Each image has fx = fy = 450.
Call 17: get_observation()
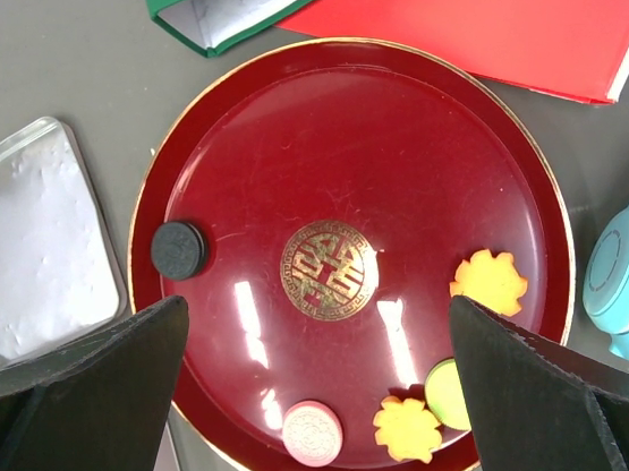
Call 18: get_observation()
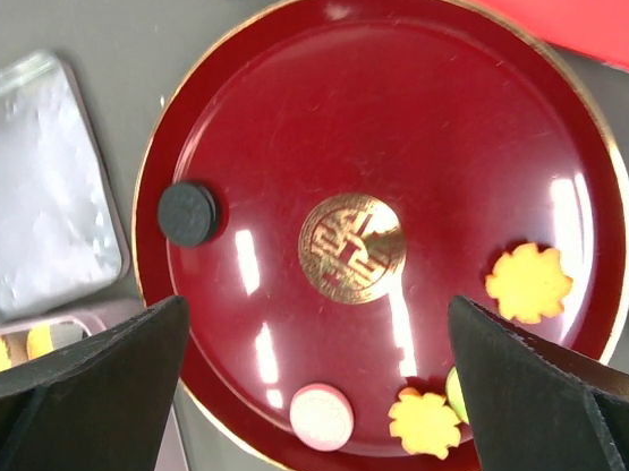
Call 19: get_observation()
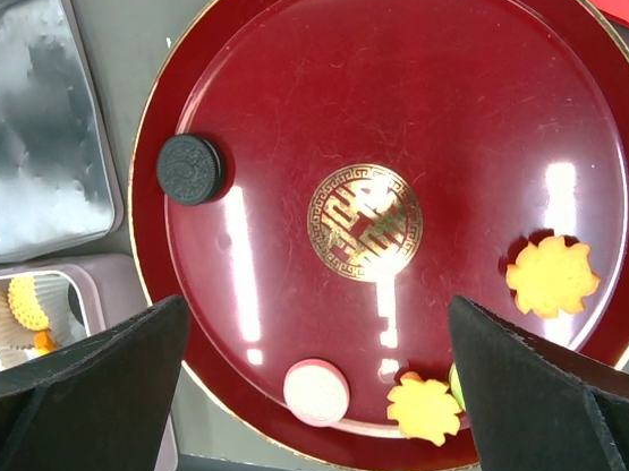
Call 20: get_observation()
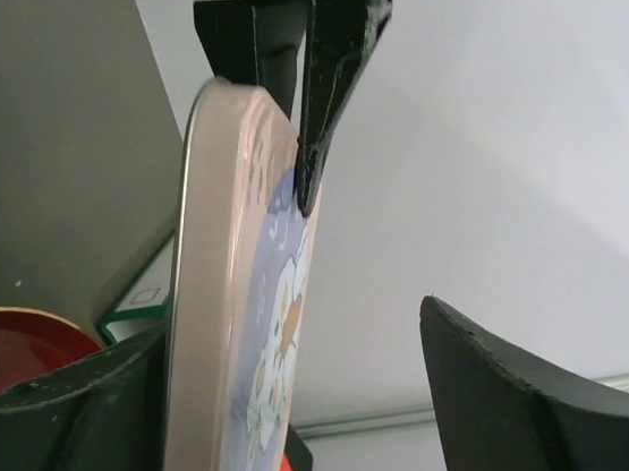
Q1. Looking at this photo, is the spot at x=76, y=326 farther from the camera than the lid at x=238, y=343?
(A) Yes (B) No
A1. (A)

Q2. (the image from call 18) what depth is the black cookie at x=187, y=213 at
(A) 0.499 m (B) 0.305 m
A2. (B)

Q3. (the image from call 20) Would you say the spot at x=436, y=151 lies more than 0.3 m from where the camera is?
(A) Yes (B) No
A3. (A)

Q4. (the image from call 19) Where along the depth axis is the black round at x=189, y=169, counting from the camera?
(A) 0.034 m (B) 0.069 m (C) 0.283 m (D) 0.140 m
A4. (C)

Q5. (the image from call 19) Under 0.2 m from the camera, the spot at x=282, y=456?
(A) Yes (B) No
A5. (B)

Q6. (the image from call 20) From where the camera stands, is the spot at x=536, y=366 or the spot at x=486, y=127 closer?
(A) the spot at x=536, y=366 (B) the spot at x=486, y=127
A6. (A)

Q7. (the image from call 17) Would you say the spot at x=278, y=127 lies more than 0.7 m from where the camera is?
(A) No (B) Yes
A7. (A)

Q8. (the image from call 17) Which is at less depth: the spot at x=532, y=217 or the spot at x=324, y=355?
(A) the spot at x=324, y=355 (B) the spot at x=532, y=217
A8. (B)

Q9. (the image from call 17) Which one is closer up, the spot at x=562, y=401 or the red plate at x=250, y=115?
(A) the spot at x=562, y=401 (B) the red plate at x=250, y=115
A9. (A)

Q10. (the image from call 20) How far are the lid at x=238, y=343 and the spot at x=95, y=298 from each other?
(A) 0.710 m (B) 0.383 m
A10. (B)

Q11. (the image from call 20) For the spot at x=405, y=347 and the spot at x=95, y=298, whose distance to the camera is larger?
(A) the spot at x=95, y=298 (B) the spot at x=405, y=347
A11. (B)

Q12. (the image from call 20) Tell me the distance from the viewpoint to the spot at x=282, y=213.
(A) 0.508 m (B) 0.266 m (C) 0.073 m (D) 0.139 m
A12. (D)

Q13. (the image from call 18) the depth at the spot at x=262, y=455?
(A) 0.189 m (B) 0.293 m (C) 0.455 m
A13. (B)

